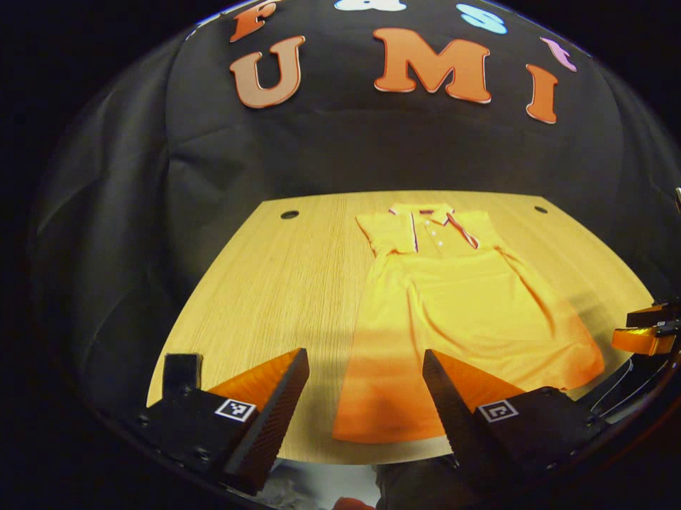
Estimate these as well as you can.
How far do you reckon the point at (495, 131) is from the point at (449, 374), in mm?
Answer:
794 millimetres
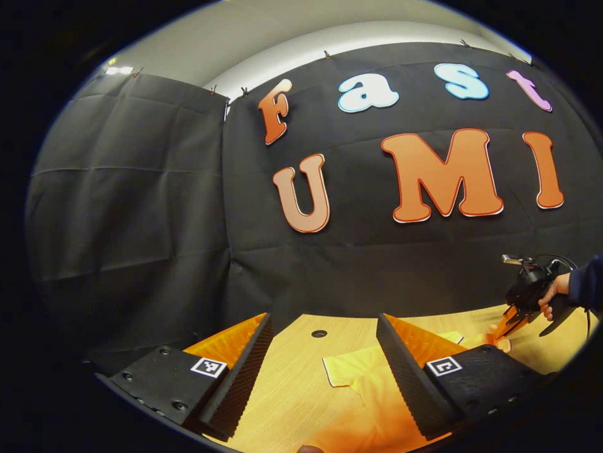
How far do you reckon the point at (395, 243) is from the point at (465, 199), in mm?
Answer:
285 millimetres
